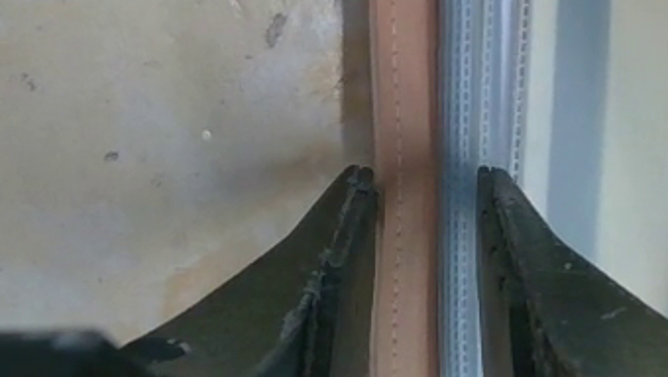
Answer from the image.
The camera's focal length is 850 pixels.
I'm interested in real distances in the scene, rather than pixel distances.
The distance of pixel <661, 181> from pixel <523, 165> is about 3.3 cm.
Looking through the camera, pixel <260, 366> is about 7.1 cm away.
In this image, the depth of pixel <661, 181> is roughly 16.5 cm.
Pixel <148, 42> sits 14.3 cm from the camera.
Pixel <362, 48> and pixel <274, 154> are 2.5 cm apart.
